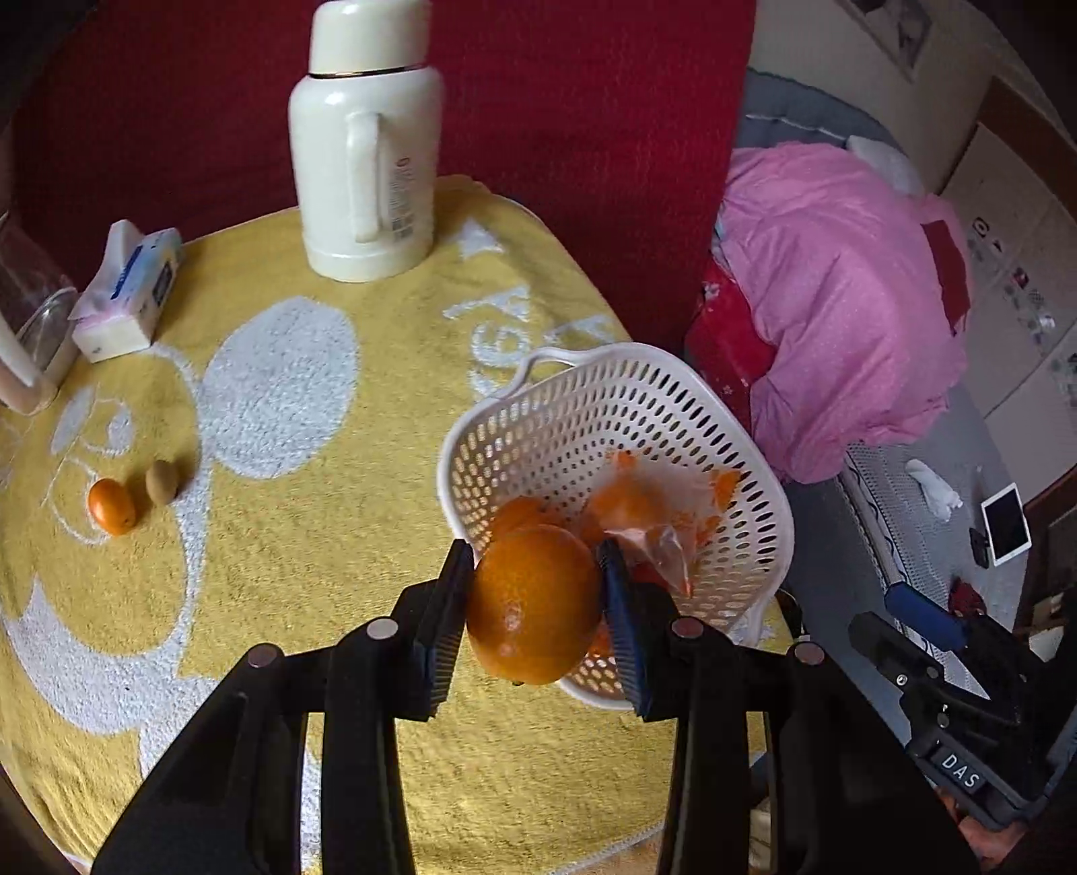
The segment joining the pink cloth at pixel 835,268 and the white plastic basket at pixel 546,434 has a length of 37.4 inches.
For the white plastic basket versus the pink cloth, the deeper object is the pink cloth.
